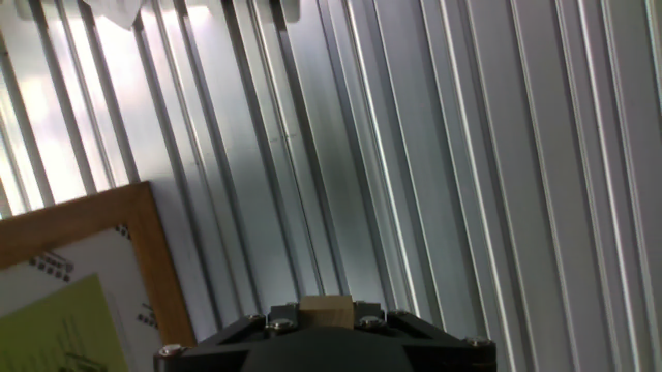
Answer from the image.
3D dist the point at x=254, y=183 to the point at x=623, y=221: 0.348 m
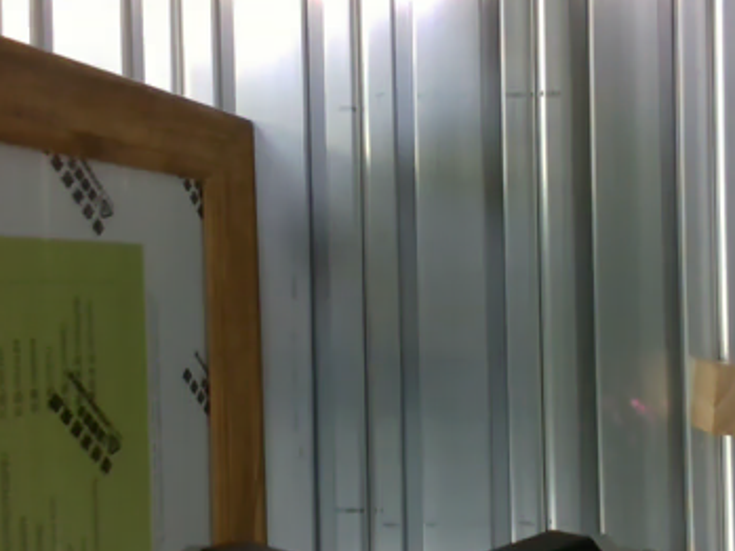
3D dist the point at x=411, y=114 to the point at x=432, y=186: 0.034 m
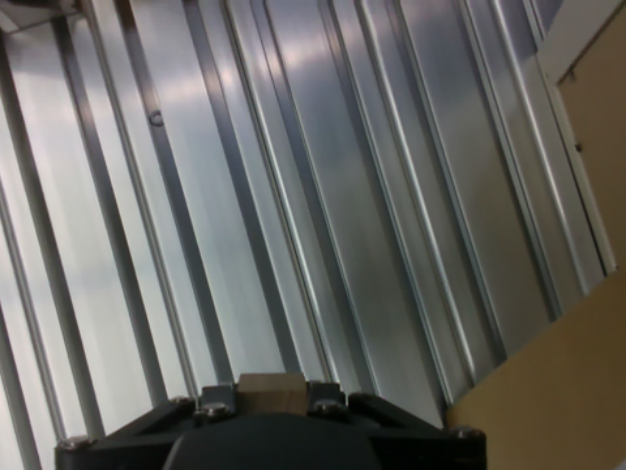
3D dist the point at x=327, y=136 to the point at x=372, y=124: 0.028 m
